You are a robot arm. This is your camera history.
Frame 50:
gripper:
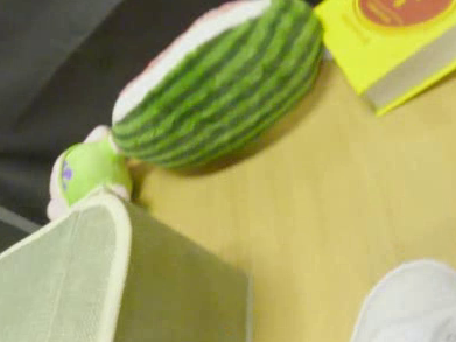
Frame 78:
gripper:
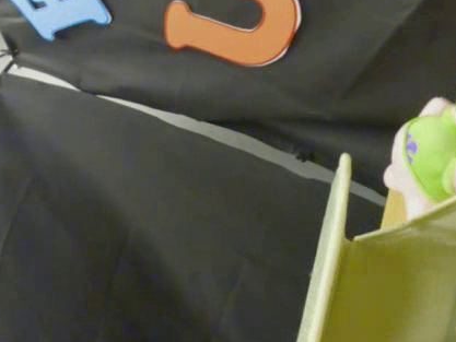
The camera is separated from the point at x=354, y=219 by 95.1 cm.
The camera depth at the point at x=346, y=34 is 57.5 cm.
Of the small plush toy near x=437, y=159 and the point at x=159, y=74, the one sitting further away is the point at x=159, y=74.
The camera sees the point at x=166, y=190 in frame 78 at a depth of 94.5 cm.
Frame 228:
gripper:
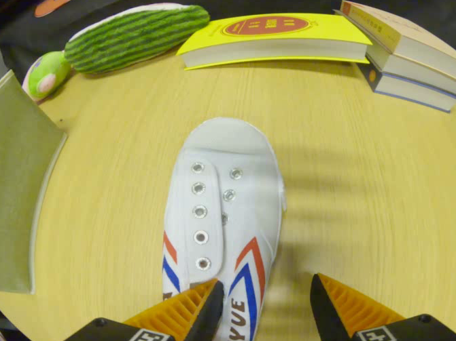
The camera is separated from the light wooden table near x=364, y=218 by 16.2 cm.
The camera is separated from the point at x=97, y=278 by 15.3 cm.
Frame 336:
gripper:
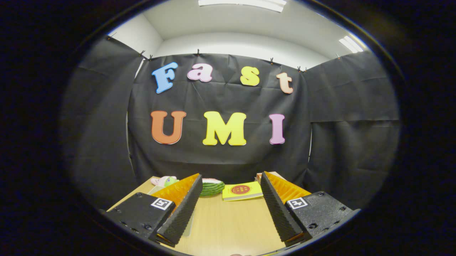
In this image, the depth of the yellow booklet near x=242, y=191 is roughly 67.2 cm.
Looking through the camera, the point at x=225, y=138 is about 93.1 cm away.
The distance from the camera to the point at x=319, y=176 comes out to 81.7 cm.
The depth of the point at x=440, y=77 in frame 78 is 54.6 cm.
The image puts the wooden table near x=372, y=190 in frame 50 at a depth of 31.9 cm.
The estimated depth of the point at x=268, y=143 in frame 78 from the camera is 94.8 cm.
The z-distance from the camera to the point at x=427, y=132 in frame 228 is 21.6 cm.
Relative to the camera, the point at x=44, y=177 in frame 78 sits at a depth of 94.7 cm.
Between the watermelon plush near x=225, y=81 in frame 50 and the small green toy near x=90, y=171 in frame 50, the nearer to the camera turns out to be the watermelon plush.
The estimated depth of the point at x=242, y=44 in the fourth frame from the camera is 104.9 cm.
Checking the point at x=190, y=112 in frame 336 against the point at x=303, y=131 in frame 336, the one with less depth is the point at x=190, y=112 in frame 336.
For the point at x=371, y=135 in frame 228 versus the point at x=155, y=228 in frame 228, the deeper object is the point at x=371, y=135 in frame 228.
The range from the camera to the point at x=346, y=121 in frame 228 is 22.9 cm.
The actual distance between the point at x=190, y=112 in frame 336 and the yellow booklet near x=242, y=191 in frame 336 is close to 79.4 cm.
